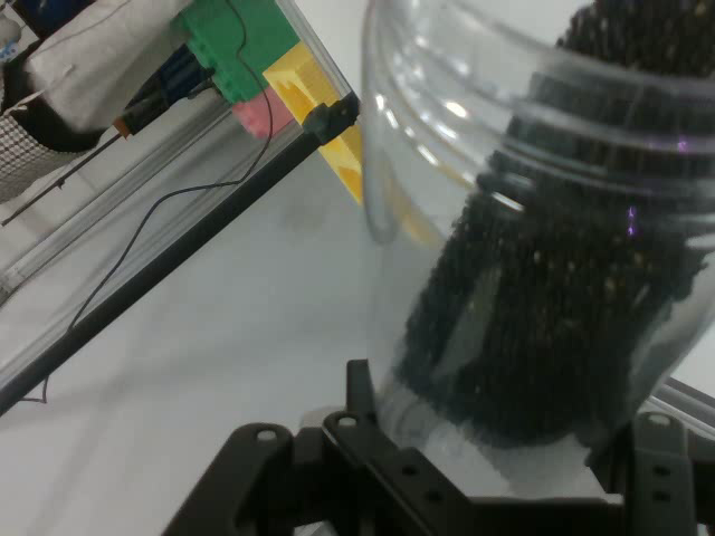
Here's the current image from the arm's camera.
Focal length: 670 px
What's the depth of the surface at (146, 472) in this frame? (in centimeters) Close to 123.3 cm.
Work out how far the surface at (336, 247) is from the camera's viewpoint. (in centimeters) Its depth is about 146.9 cm.
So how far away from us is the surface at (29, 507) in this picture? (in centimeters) Depth: 136.2 cm.
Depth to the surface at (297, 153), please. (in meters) The camera is 0.708 m from the surface at (297, 153).
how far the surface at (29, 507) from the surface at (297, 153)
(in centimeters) Looks like 106.8 cm.
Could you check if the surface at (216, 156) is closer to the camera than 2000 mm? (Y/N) N
